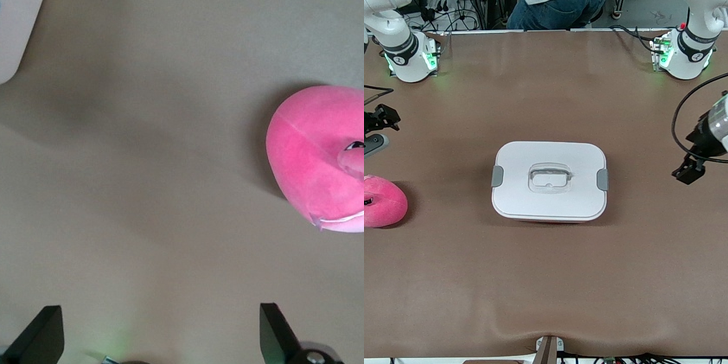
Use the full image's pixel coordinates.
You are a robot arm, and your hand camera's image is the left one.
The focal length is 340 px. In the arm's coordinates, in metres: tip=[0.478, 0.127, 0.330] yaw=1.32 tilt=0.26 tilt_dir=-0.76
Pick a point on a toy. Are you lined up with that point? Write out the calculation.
Toy: at (346, 170)
Going straight down, the gripper lands at: (203, 151)
Gap right in the picture: about 0.140 m
Gap up in the picture: about 0.023 m (measured parallel to the ground, though from here the point appears below the landing spot)
Picture right, in the arm's axes = (cos(yaw), sin(yaw)) = (cos(1.32), sin(1.32)) = (0.248, 0.969)
Picture up, in the arm's axes = (-sin(yaw), cos(yaw)) = (-0.969, 0.248)
Move = gap right * picture right + gap up * picture up = 0.140 * (0.248, 0.969) + 0.023 * (-0.969, 0.248) = (0.012, 0.141) m
New position = tip + move = (0.478, 0.127) + (0.012, 0.141) = (0.490, 0.268) m
Distance to move = sqrt(0.012^2 + 0.141^2) = 0.142 m
Lined up (within 0.02 m)? 0.142 >= 0.02, so no
